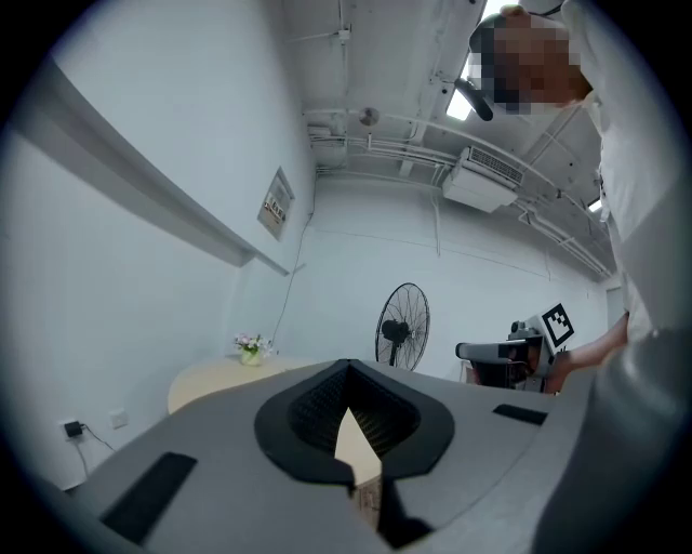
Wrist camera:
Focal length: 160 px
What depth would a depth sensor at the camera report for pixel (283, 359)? 101.7 centimetres
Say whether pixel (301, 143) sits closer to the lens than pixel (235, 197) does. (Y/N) N
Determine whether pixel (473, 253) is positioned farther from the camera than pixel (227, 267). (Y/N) Y
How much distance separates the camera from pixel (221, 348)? 101.5 centimetres
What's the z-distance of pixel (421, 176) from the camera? 220.2 centimetres
